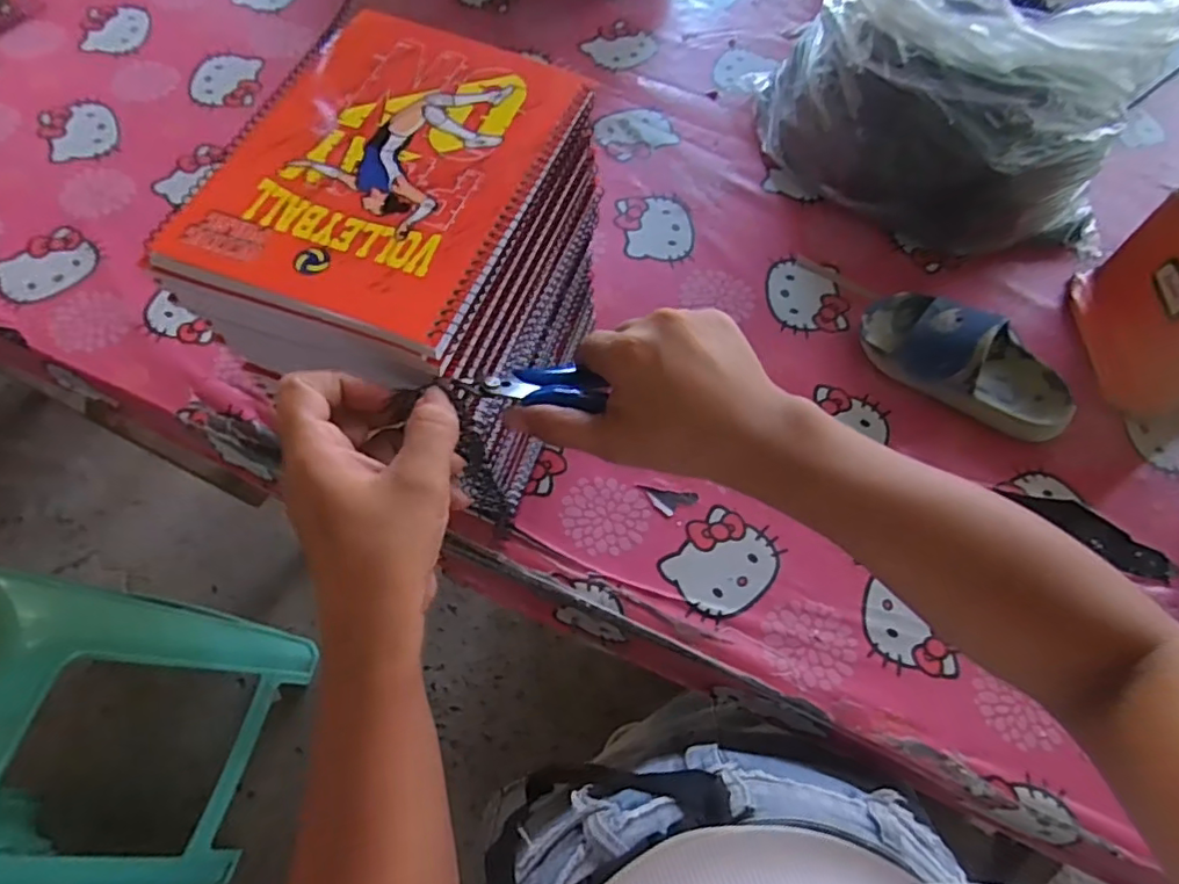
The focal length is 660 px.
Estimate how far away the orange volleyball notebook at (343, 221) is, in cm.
34.0
